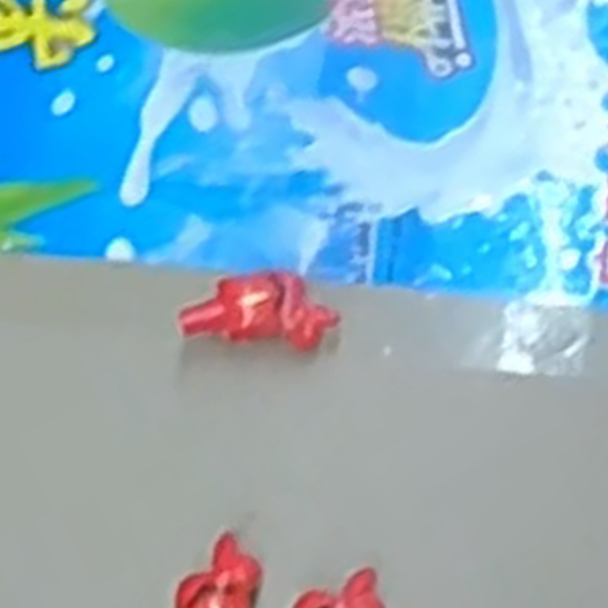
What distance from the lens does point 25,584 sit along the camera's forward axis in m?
0.382

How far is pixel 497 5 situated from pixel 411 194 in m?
0.063

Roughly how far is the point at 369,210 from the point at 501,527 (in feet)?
0.302

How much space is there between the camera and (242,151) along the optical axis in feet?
1.397

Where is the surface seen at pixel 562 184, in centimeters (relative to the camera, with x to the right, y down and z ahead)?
(6.8, -3.2, 40.8)

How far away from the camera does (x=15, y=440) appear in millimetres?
399

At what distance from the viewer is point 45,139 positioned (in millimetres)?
435

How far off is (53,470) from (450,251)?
11.3cm

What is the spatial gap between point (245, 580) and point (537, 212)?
0.397 ft

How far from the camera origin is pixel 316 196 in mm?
418

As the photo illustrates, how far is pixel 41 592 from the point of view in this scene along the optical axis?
1.247ft

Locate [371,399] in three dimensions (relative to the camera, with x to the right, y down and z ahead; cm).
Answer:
(1.7, 2.4, 38.9)

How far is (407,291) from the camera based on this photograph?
40.0cm

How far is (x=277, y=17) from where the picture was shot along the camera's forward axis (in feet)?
1.448

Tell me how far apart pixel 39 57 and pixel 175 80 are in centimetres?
4.0

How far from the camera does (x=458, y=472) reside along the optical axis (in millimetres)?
380

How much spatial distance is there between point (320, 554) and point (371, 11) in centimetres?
15.6

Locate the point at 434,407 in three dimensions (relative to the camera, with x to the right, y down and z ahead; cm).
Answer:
(3.2, 2.6, 38.6)
